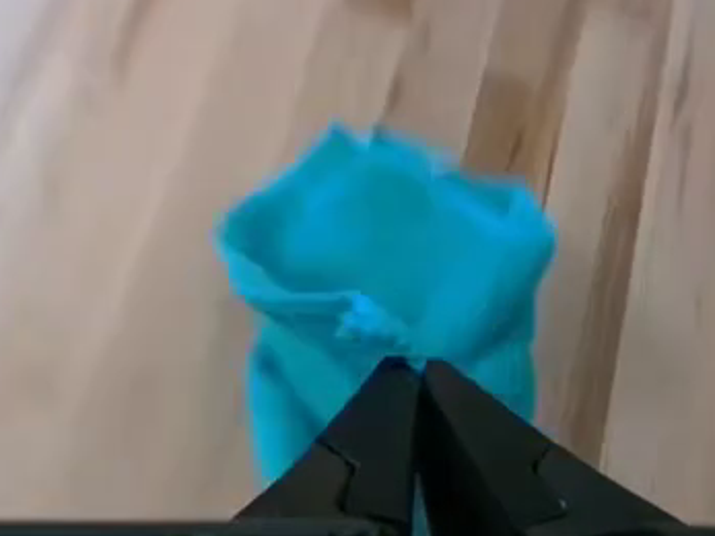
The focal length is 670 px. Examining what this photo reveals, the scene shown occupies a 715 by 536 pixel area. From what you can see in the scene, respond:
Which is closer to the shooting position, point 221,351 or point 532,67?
point 221,351

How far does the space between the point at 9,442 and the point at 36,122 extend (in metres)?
0.16

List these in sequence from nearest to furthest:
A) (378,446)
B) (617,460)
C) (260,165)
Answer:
1. (378,446)
2. (617,460)
3. (260,165)

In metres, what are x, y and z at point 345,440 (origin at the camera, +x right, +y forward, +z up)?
(-0.001, 0.074, -0.019)

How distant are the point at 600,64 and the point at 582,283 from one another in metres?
0.12

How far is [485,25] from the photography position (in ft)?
1.14

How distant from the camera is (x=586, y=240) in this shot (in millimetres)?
312

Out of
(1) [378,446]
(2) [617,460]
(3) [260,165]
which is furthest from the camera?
(3) [260,165]

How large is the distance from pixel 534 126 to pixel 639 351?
11.9cm

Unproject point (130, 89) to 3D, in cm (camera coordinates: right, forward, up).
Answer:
(-11.5, 34.1, 9.1)

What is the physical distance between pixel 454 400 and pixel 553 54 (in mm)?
299

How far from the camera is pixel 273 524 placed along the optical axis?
0.116 feet

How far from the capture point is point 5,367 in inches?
11.80

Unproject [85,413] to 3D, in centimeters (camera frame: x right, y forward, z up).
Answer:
(-12.0, 29.3, -6.4)

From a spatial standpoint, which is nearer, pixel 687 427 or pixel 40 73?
pixel 687 427

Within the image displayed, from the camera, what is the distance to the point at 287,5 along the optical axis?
0.35m

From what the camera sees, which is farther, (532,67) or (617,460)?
(532,67)

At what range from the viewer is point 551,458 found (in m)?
0.07

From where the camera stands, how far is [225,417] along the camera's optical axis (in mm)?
291

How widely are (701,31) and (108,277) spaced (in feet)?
1.06

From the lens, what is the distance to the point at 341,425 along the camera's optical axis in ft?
0.26

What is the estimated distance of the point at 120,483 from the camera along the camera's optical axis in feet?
0.93

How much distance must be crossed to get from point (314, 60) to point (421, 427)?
0.947 ft
